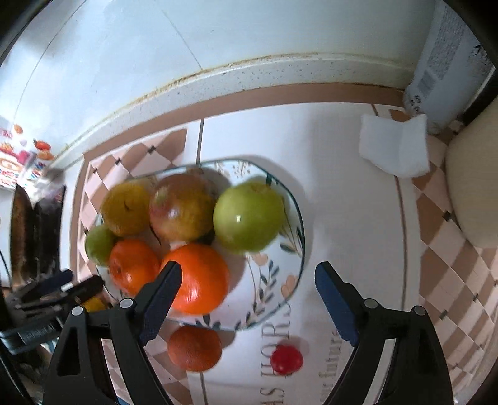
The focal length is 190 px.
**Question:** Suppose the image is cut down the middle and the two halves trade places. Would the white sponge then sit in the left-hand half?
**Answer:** yes

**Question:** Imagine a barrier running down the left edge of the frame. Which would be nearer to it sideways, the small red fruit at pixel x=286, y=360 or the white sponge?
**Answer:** the small red fruit

